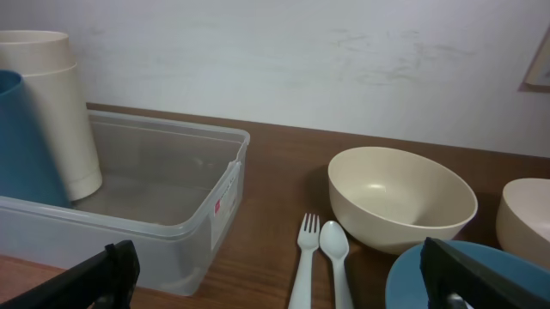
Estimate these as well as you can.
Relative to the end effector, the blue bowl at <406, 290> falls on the right.
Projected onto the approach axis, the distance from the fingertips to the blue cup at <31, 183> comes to 16.1 cm.
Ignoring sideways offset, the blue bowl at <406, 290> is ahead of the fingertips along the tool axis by 8.9 cm.
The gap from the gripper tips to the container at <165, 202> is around 32.4 cm.
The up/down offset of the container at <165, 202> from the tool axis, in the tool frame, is 14.8 cm down.
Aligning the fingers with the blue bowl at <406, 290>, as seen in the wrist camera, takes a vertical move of 12.6 cm down.
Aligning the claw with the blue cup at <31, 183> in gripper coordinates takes 23.8 cm to the left and 6.8 cm down.
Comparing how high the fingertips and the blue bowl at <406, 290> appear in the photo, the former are higher.
